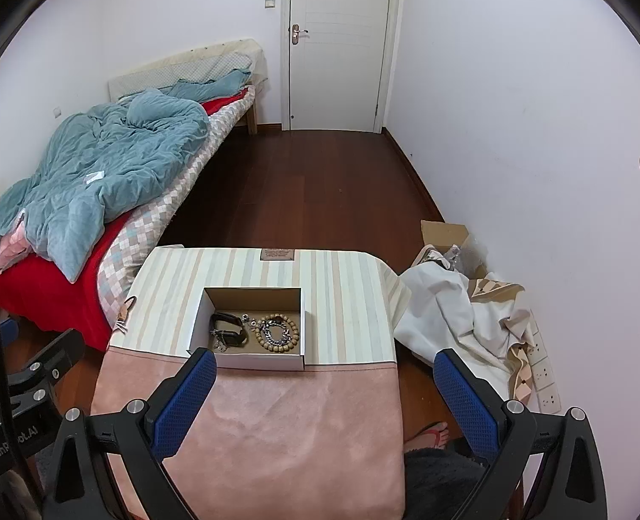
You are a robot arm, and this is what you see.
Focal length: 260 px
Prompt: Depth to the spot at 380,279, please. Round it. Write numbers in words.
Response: Twenty-one inches.

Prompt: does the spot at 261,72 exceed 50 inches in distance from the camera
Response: Yes.

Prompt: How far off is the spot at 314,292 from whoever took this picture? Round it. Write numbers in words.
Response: Twenty inches.

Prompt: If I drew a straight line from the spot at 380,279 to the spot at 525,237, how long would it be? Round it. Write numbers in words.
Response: Twenty-three inches.

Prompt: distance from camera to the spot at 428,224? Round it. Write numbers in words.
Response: Forty inches.

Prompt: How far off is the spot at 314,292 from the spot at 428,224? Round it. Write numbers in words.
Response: Twenty-eight inches.

